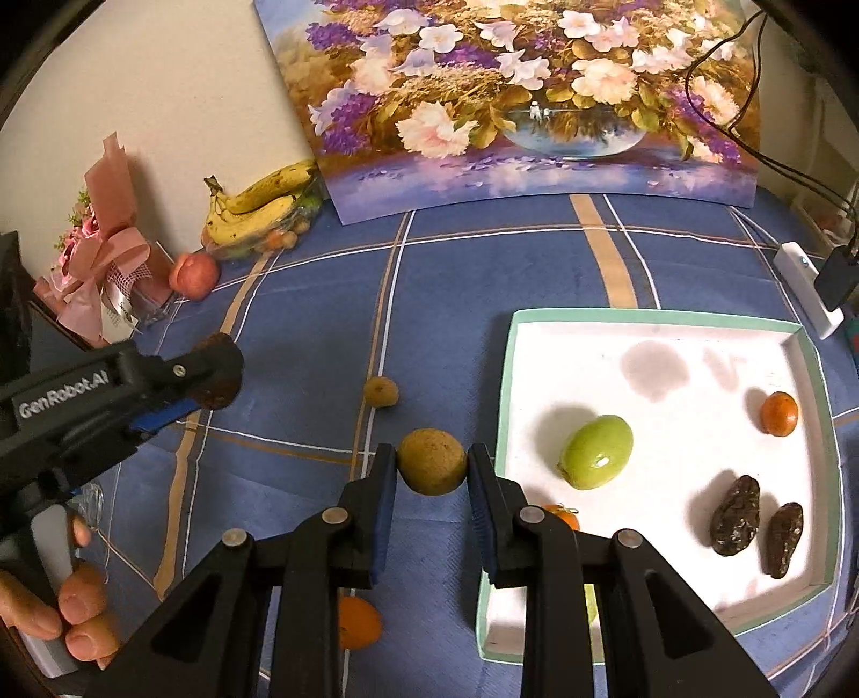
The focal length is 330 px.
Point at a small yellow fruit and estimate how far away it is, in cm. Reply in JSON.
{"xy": [381, 390], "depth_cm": 23.7}
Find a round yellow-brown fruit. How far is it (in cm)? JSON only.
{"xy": [430, 460], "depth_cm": 10.8}
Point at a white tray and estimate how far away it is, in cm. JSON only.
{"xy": [670, 343], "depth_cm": 20.6}
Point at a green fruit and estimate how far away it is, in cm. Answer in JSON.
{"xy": [596, 451], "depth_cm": 15.9}
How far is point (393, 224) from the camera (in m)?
0.366
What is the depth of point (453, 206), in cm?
35.5
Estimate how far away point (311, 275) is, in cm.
35.7
